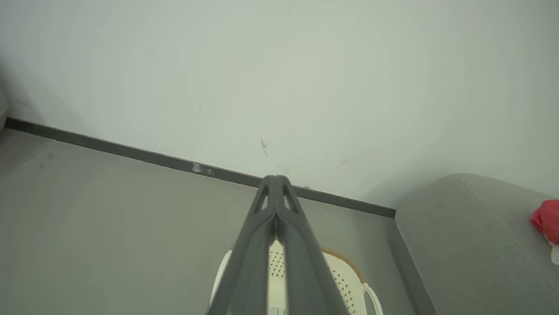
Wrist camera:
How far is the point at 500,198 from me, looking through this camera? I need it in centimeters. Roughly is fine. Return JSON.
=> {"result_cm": 44}
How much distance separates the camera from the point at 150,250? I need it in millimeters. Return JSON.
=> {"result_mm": 493}
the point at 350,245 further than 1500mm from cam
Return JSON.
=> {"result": false}
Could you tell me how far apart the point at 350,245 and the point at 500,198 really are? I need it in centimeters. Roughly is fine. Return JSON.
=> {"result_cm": 39}
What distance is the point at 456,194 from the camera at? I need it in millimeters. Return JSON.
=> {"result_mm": 495}
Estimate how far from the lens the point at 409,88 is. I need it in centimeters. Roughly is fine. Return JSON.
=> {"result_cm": 51}
